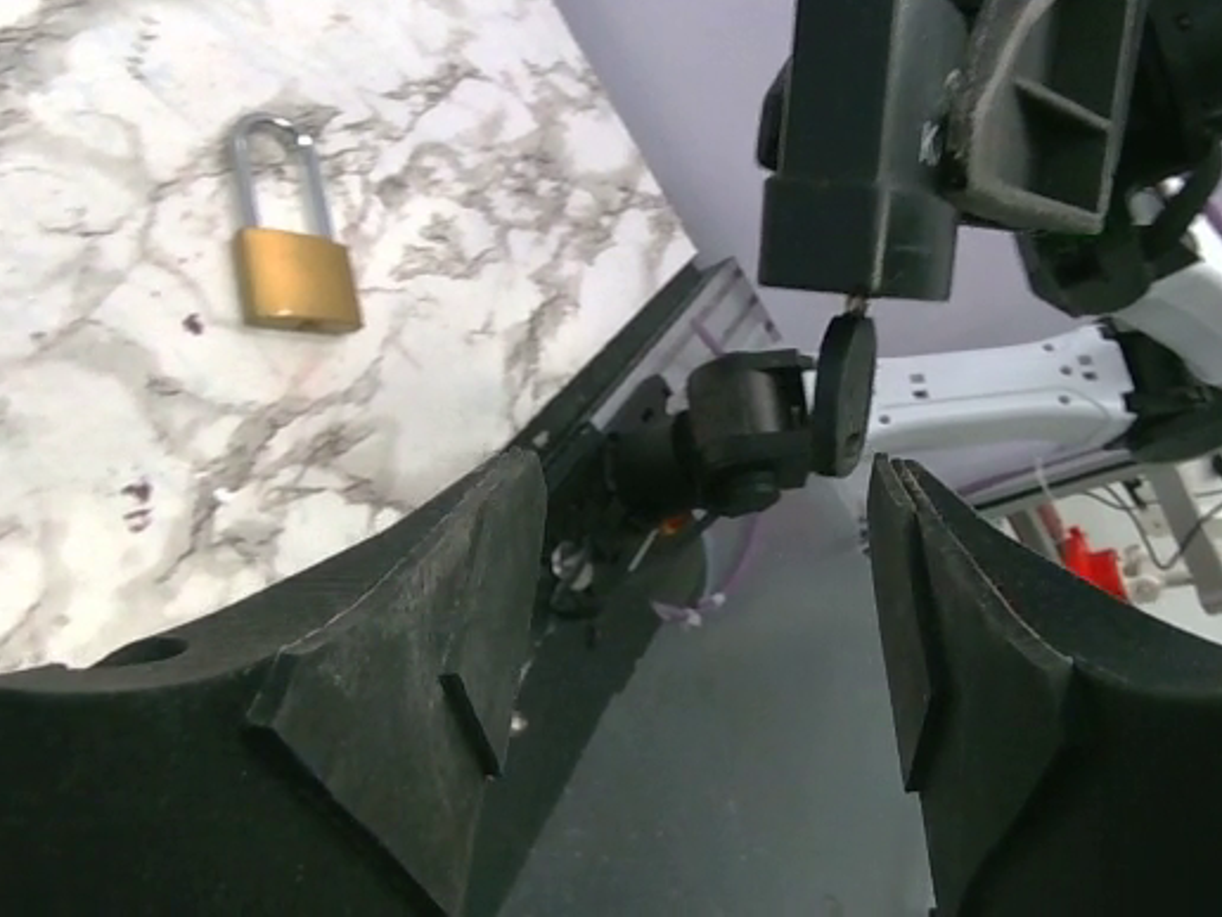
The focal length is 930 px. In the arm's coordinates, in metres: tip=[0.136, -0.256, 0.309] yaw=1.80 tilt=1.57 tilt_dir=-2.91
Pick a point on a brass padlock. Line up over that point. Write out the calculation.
Brass padlock: pixel (294, 276)
Going straight down, the gripper lands: left of the image
Error right in the image ≈ 0.032 m
Error up in the image ≈ 0.228 m
Image right, in the arm's axes = (cos(yaw), sin(yaw)) = (cos(1.80), sin(1.80)) = (-0.227, 0.974)
Image up, in the arm's axes = (-sin(yaw), cos(yaw)) = (-0.974, -0.227)
Move = error right × image right + error up × image up = 0.032 × (-0.227, 0.974) + 0.228 × (-0.974, -0.227) = (-0.229, -0.021) m
Target = tip + move = (0.136, -0.256) + (-0.229, -0.021) = (-0.093, -0.277) m
Distance to move = √((-0.229)² + (-0.021)²) = 0.230 m
Lined up to begin with (within 0.02 m)? 0.230 ≥ 0.02, so no
